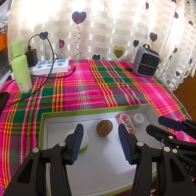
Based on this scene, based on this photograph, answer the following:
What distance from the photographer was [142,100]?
0.259 meters

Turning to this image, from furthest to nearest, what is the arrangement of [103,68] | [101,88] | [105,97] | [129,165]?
[103,68]
[101,88]
[105,97]
[129,165]

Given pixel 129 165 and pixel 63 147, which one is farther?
pixel 129 165

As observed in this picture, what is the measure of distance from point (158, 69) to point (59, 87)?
612 mm

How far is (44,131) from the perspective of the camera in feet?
0.436

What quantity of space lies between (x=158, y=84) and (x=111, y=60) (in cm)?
28.3

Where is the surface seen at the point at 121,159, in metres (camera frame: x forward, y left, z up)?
(0.136, -0.042, -0.109)

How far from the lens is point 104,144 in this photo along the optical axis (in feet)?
0.506

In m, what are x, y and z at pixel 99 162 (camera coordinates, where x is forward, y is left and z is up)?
(0.129, -0.001, -0.108)

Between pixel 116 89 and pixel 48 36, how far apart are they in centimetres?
40.3

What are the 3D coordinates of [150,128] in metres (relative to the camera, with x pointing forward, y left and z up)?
(0.124, -0.083, -0.048)

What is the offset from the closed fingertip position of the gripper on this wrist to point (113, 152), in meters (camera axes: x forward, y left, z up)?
(0.016, -0.024, -0.057)

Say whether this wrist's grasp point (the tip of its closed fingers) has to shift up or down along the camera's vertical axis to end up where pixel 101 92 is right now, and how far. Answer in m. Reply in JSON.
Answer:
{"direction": "up", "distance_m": 0.058}

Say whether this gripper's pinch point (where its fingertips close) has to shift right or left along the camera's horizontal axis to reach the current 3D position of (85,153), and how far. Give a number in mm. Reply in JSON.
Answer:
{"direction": "left", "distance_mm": 25}

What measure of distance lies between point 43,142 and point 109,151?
116 mm

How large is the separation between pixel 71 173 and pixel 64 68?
30.3cm

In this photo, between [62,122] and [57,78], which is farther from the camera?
[57,78]

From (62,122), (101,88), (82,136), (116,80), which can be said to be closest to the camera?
(82,136)

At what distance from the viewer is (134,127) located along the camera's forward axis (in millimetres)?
172

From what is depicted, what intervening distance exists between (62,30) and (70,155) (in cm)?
45.8

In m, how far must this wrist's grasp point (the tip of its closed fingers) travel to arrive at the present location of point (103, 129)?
0.028

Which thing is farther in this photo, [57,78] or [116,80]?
[116,80]

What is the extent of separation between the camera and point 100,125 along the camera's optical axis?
0.518 ft

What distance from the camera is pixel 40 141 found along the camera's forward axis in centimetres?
11.0

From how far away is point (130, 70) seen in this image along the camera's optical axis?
1.305 ft

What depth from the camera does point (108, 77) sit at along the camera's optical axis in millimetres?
322

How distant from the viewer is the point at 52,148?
2.62 inches
